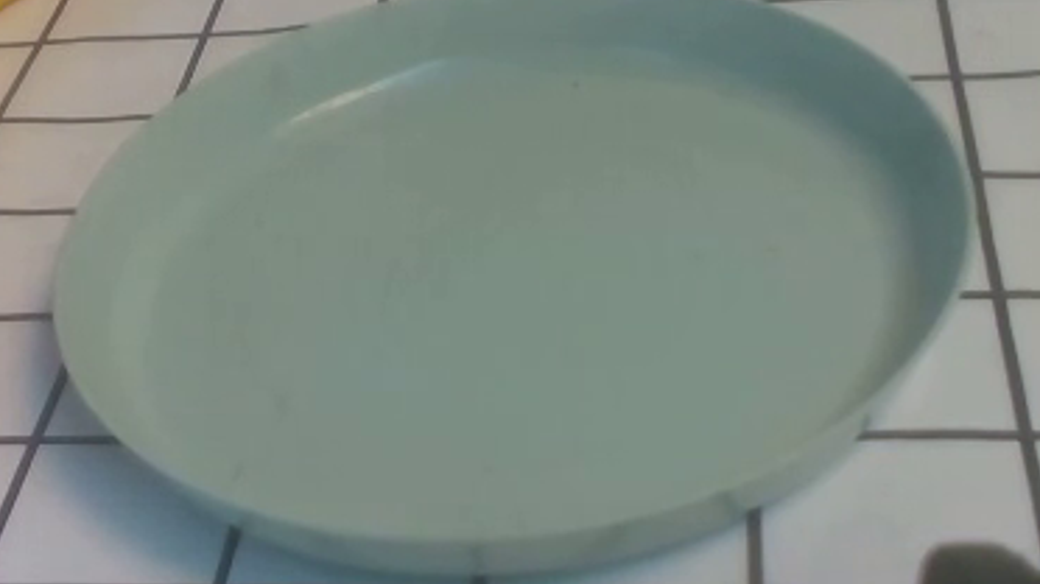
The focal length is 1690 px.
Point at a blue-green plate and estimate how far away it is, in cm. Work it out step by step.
Pixel: (496, 280)
Opposite edges: (56, 323), (972, 231)
Span in pixels = sqrt((972 - 56)^2 + (323 - 231)^2) = 921 px
Physical span: about 18.7 cm
Depth = focal length * physical span / span in pixels = 1690 * 18.7 / 921 = 34.3 cm
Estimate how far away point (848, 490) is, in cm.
31.1
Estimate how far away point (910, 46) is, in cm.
42.0
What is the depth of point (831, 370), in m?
0.331
